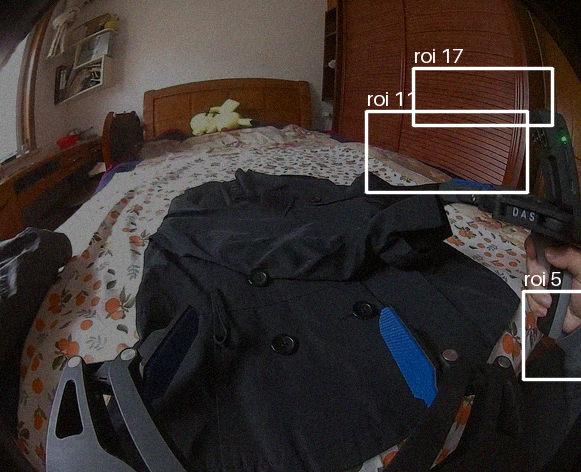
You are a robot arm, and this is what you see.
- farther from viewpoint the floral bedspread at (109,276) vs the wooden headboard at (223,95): the wooden headboard
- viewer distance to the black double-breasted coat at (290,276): 0.278m
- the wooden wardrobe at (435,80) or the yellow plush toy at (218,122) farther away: the yellow plush toy
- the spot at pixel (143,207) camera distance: 0.481m
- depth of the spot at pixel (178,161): 0.975m
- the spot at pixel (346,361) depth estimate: 0.176m
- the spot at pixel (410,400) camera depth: 0.126m
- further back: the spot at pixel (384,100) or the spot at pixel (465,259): the spot at pixel (384,100)
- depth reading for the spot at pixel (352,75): 1.276m
